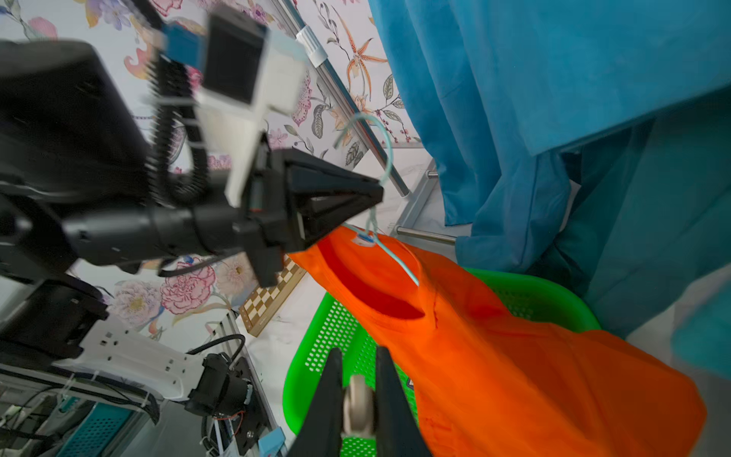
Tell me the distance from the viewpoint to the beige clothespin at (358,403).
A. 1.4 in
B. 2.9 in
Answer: B
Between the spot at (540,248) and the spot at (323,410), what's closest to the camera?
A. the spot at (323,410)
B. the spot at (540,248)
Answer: A
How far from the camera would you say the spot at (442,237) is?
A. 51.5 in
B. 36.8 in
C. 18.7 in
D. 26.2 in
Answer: C
